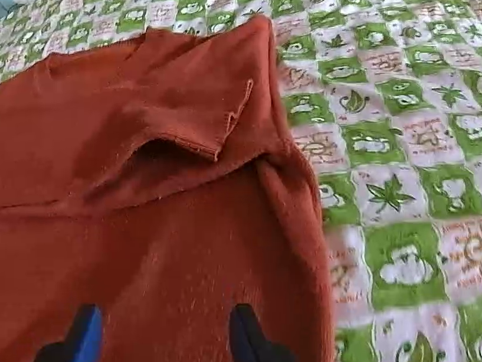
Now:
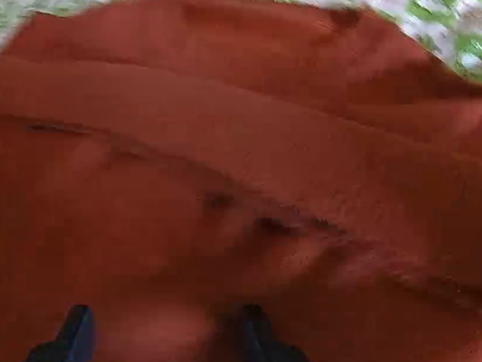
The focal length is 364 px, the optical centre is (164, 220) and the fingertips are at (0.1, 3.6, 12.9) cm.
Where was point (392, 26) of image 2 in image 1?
[166, 32]
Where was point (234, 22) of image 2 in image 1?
[80, 67]
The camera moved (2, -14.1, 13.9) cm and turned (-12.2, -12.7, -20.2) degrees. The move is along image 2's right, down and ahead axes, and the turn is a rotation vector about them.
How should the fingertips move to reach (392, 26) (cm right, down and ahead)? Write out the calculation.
In image 1: (166, 32)
Lens distortion: too large to triangulate
Estimated depth ≈ 17.6 cm
Right of the camera ≈ 14.7 cm
Down from the camera ≈ -12.5 cm
Offset = (right, down, depth) − fingertips = (14.7, -12.5, 17.6) − (0.1, 3.6, 12.9) = (14.6, -16.1, 4.7) cm
If I closed now, would that point be between the fingertips? no
